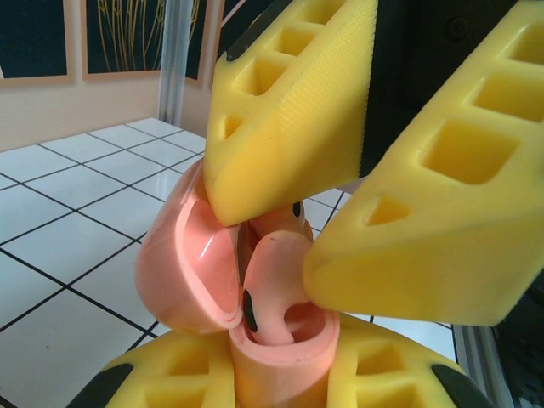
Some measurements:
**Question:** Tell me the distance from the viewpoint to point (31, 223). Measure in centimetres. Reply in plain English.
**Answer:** 40.3 cm, roughly.

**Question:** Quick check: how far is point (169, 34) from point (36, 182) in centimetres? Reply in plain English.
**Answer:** Somewhere around 46.9 cm.

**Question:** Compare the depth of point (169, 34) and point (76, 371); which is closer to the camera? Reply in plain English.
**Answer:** point (76, 371)

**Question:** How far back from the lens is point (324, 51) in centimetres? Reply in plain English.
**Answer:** About 7.2 cm.

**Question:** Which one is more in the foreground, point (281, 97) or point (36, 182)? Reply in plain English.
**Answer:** It's point (281, 97).

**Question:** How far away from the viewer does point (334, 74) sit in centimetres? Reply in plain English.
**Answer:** 7.9 cm from the camera.

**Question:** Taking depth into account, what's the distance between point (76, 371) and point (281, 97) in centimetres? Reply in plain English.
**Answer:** Just about 29.8 cm.

